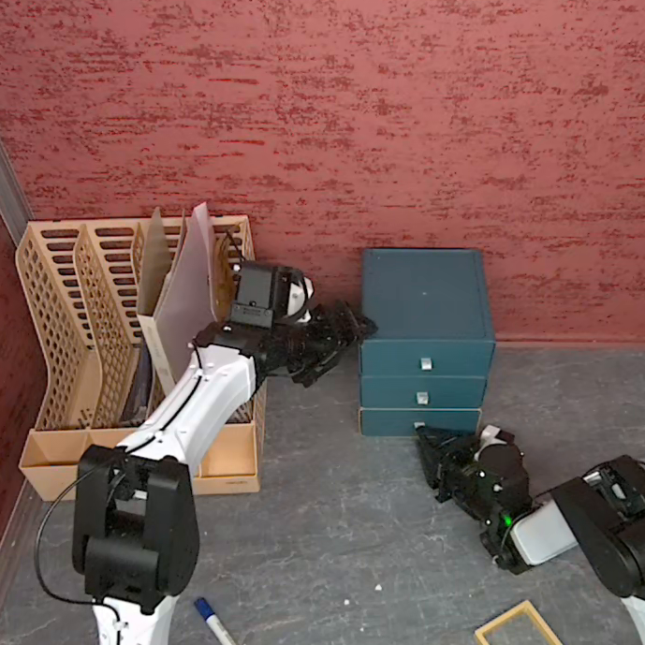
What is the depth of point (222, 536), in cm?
99.1
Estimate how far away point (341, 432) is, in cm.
110.9
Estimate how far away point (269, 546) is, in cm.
97.8
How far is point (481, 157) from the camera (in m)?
0.984
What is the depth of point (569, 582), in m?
0.952
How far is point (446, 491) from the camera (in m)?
1.009
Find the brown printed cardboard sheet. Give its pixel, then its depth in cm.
(153, 242), 98.7 cm
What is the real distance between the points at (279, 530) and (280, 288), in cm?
37.9
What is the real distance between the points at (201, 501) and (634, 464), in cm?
62.7
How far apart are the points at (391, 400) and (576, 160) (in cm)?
44.1
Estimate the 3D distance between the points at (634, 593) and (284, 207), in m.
0.746
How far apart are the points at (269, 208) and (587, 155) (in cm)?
47.9
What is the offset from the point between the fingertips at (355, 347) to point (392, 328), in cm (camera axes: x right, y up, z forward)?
5.3, 2.6, -1.7
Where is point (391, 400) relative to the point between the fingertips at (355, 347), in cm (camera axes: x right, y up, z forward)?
5.4, -7.4, 5.3
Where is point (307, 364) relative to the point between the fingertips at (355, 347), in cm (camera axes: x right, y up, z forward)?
-5.9, -3.0, -9.4
